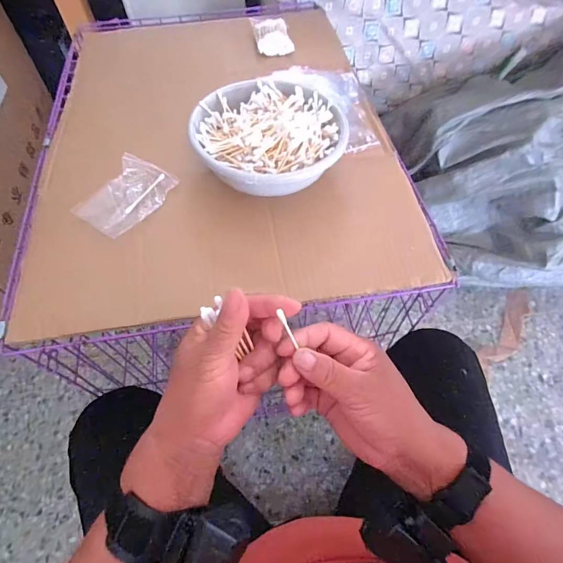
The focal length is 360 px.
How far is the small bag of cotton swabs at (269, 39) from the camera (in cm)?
65.0
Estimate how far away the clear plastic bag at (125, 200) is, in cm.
44.1
